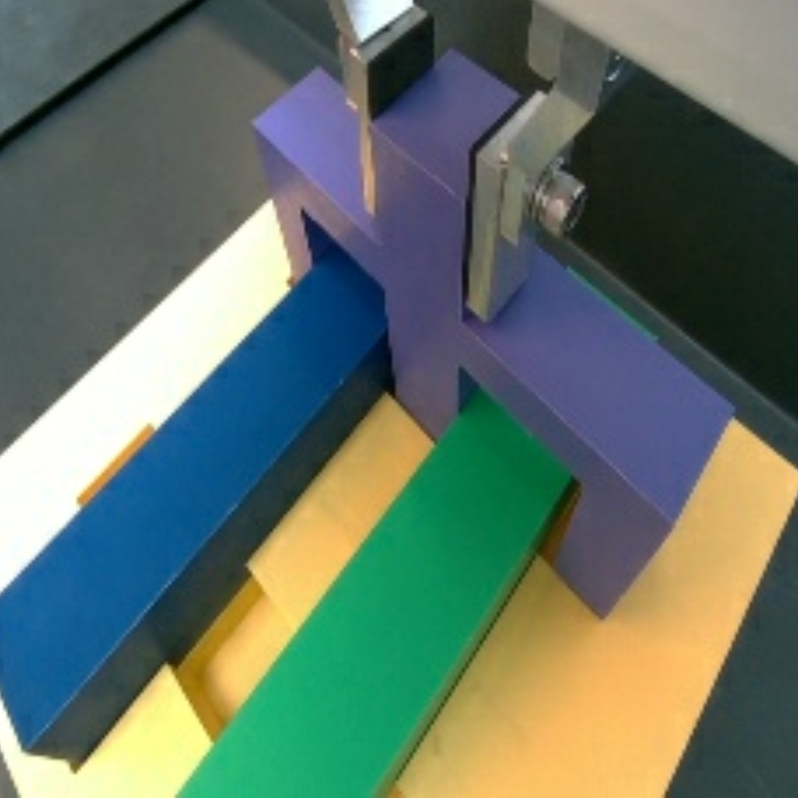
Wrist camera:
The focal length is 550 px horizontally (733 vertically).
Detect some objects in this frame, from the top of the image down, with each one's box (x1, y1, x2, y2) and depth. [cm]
- green block: [182, 396, 570, 798], 14.5 cm
- wooden board: [178, 396, 430, 735], 18.8 cm

